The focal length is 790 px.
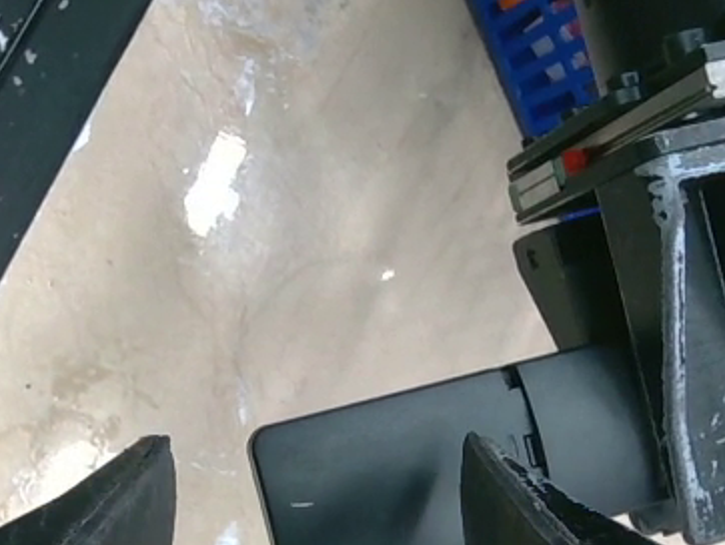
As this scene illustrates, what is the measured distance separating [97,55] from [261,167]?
88 millimetres

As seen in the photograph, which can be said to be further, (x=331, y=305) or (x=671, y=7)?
(x=331, y=305)

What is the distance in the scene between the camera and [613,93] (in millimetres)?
165

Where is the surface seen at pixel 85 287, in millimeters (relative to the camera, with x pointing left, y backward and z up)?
(119, -333, -7)

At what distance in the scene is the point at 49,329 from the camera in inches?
12.69

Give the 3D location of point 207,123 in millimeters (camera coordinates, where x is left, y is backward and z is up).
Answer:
(73, -373, 69)

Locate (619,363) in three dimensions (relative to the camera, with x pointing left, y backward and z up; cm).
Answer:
(-5.6, -17.3, -2.0)

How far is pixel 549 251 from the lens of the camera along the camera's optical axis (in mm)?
193

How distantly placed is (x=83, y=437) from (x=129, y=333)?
0.160 ft

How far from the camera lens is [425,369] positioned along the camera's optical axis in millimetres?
418

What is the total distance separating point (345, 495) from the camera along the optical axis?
152mm

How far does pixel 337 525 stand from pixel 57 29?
279 millimetres

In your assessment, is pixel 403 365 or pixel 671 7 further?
pixel 403 365

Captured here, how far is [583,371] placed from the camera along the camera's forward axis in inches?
6.72

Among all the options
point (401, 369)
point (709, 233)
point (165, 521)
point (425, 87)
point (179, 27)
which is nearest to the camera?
point (165, 521)

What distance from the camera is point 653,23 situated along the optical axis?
0.598ft

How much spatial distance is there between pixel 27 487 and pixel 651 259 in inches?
10.30

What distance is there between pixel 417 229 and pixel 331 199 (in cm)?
5.3

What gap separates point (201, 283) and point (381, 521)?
225 mm

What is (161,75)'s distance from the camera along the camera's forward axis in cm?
36.5

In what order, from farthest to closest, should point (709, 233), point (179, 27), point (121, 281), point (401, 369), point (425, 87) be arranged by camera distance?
point (425, 87) → point (401, 369) → point (179, 27) → point (121, 281) → point (709, 233)

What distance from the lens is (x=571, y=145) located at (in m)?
0.184
